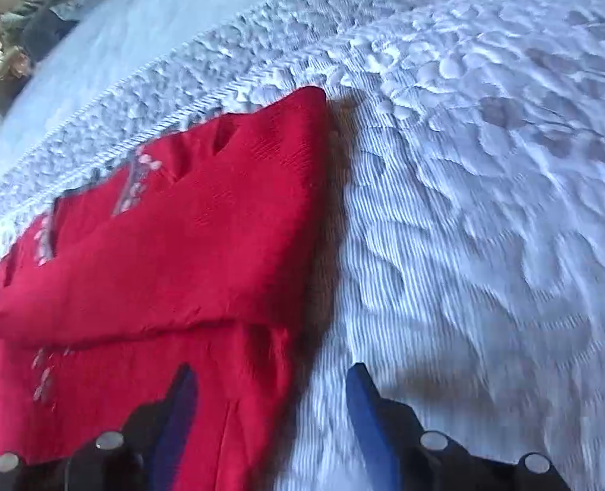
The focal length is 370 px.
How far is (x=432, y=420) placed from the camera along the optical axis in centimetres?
11.4

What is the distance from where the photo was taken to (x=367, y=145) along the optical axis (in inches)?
7.57

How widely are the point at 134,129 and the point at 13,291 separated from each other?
0.765 ft

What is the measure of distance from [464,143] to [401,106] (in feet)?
0.158

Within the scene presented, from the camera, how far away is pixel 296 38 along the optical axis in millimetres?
287

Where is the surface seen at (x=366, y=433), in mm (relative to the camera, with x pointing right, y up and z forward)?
(19, -51, 90)

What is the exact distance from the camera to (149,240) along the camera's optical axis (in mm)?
243

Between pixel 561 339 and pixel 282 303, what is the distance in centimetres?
11.8

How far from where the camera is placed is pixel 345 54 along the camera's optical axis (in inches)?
9.59

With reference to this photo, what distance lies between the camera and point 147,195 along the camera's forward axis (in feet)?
0.917

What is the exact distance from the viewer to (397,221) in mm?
160

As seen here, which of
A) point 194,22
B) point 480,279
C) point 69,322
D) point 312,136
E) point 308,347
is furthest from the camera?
point 194,22

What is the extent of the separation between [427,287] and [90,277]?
0.825 ft

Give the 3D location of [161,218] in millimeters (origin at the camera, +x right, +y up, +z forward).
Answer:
(-101, 21, 249)

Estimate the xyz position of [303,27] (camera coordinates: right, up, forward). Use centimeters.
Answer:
(0.5, 20.2, 29.2)

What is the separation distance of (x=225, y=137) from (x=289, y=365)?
0.174 m

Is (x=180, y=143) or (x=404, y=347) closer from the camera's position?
(x=404, y=347)

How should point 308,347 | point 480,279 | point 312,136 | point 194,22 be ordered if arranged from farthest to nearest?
1. point 194,22
2. point 312,136
3. point 308,347
4. point 480,279

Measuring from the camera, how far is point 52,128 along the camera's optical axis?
529 mm

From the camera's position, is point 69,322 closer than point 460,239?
No

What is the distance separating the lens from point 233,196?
0.723 ft

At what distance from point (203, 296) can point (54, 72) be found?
98.2 cm
